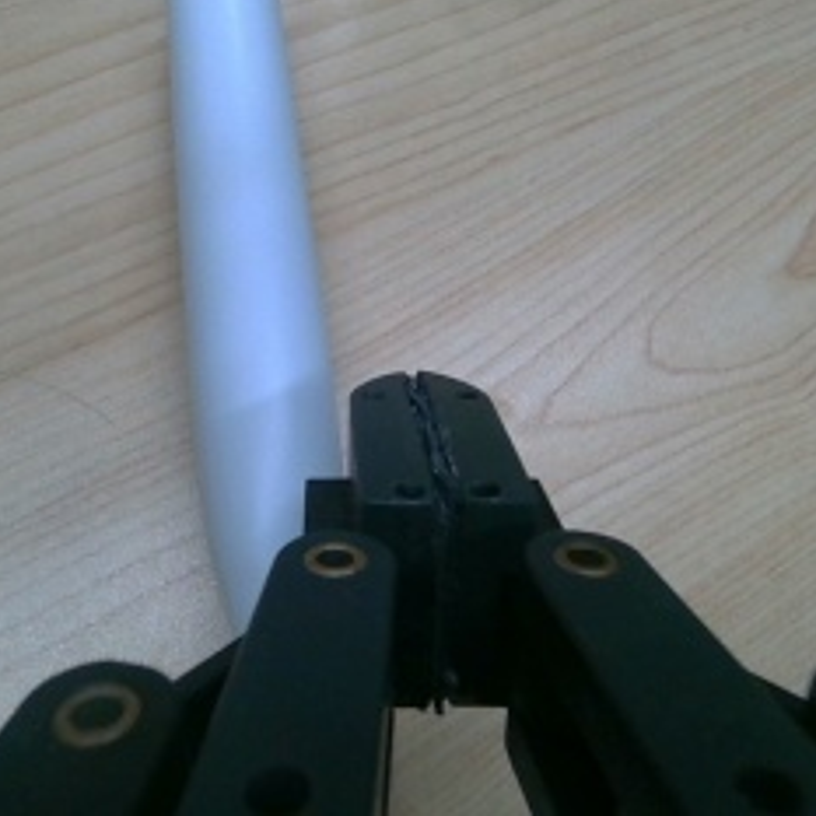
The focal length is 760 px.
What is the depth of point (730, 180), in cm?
17.5
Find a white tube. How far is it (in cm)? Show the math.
Pixel: (246, 274)
Edge pixels: (187, 303), (319, 289)
Apparent size = sqrt((319 - 187)^2 + (303 - 289)^2) = 133 px
Actual size ≈ 2.4 cm
Distance = focal length * actual size / apparent size = 760 * 2.4 / 133 = 13.7 cm
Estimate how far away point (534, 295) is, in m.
0.158
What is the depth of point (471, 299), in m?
0.156
